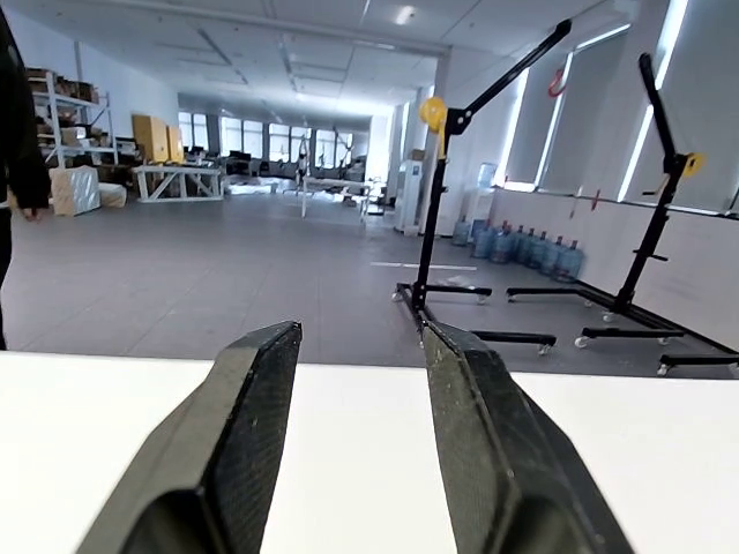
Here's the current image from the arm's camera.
Quick one: depth of pixel (246, 438) in cm? -> 6.3 centimeters
Camera distance of pixel (225, 366) in cm? -> 7.0 centimeters
Give me the range from the camera to pixel (280, 435). Measure in cm. -> 8.0 centimeters
Say the depth of pixel (553, 429). Measure in cm. -> 6.0 centimeters
Let me know the depth of pixel (483, 404). Measure in cm. -> 6.3 centimeters
How much larger is the depth of pixel (361, 528) than that of pixel (260, 478) in cm? -> 21.7 centimeters
So how far is pixel (260, 478) from pixel (225, 366) in cm? -> 2.3 centimeters
